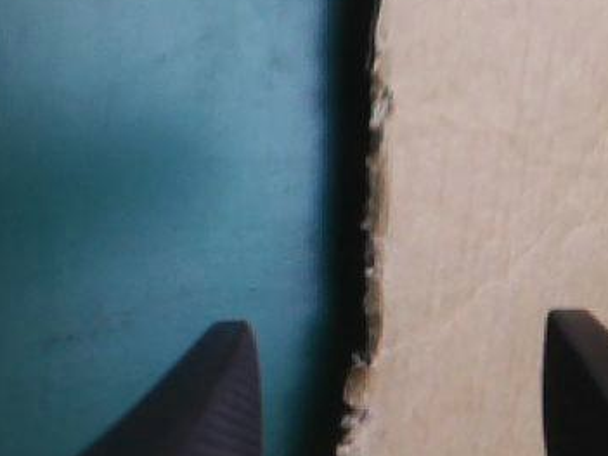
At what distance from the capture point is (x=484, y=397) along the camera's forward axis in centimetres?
23.8

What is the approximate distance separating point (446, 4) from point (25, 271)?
0.114m

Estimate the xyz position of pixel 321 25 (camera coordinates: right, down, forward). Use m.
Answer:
(0.004, -0.047, 0.197)

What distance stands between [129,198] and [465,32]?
0.091m

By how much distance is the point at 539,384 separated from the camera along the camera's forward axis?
24.4cm

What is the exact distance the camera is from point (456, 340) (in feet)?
0.752

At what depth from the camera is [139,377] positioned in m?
0.199

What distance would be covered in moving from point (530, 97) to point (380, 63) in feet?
0.158

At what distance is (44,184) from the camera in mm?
182

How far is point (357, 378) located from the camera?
0.214 m

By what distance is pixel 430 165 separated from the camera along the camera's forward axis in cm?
21.4

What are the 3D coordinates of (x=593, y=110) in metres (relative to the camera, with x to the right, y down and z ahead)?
(0.081, -0.033, 0.231)

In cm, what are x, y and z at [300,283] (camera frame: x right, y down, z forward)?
(-0.1, 1.3, 21.0)

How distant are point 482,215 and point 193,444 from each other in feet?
0.486

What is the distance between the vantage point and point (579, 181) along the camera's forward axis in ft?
0.770

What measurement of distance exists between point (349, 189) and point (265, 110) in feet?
0.098

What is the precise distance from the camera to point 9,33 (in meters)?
0.173
